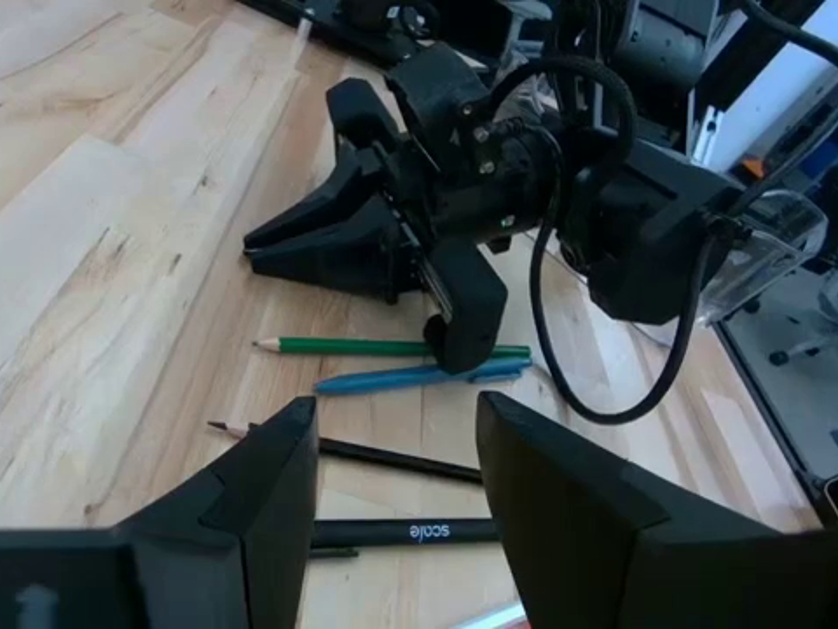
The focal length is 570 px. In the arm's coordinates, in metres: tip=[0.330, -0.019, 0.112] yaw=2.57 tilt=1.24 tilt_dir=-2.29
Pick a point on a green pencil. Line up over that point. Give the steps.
Green pencil: pixel (391, 346)
Where the gripper would land: below the image
Gap right in the image ~ 0.061 m
Gap up in the image ~ 0.149 m
Image right, in the arm's axes = (cos(yaw), sin(yaw)) = (cos(2.57), sin(2.57)) = (-0.841, 0.541)
Image up, in the arm's axes = (-sin(yaw), cos(yaw)) = (-0.541, -0.841)
Move = gap right * image right + gap up * image up = 0.061 * (-0.841, 0.541) + 0.149 * (-0.541, -0.841) = (-0.132, -0.092) m
New position = tip + move = (0.330, -0.019) + (-0.132, -0.092) = (0.198, -0.111) m
Distance to move = sqrt((-0.132)**2 + (-0.092)**2) = 0.161 m
Already lined up (within 0.02 m)? 0.161 >= 0.02, so no
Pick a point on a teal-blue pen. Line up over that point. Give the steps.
Teal-blue pen: pixel (416, 373)
Where the gripper would land: below the image
Gap right in the image ~ 0.074 m
Gap up in the image ~ 0.133 m
Image right, in the arm's axes = (cos(yaw), sin(yaw)) = (cos(2.57), sin(2.57)) = (-0.841, 0.541)
Image up, in the arm's axes = (-sin(yaw), cos(yaw)) = (-0.541, -0.841)
Move = gap right * image right + gap up * image up = 0.074 * (-0.841, 0.541) + 0.133 * (-0.541, -0.841) = (-0.134, -0.072) m
New position = tip + move = (0.330, -0.019) + (-0.134, -0.072) = (0.196, -0.091) m
Distance to move = sqrt((-0.134)**2 + (-0.072)**2) = 0.152 m
Already lined up (within 0.02 m)? 0.152 >= 0.02, so no
